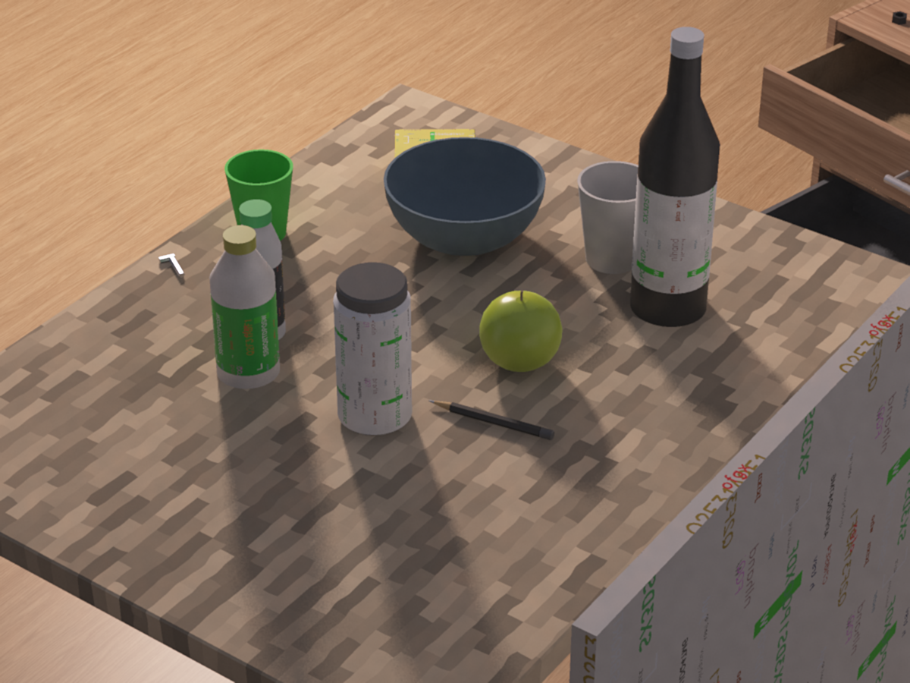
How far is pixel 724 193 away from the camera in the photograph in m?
3.72

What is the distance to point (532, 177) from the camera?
2292 millimetres

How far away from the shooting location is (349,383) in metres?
1.99

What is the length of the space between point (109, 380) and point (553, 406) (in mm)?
421

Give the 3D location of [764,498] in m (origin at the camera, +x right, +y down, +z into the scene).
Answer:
(0.234, 0.119, 1.675)

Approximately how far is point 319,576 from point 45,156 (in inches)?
82.53

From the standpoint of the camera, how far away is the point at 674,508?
6.378 feet

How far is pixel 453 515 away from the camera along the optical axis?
1.94m

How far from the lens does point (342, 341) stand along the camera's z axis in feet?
6.47

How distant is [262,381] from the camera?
2.08m

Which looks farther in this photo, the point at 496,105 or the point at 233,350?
the point at 496,105

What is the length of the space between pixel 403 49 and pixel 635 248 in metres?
2.05

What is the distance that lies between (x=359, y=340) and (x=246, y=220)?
193mm

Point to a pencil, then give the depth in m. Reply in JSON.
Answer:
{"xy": [497, 420], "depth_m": 2.034}

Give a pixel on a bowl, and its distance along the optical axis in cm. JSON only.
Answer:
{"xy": [464, 193], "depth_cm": 233.3}

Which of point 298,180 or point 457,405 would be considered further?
point 298,180

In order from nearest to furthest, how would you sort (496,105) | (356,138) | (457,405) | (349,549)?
(349,549) < (457,405) < (356,138) < (496,105)

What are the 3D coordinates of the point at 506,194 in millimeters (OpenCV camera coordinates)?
(54, -154, 2319)

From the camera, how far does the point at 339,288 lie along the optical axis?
1951mm
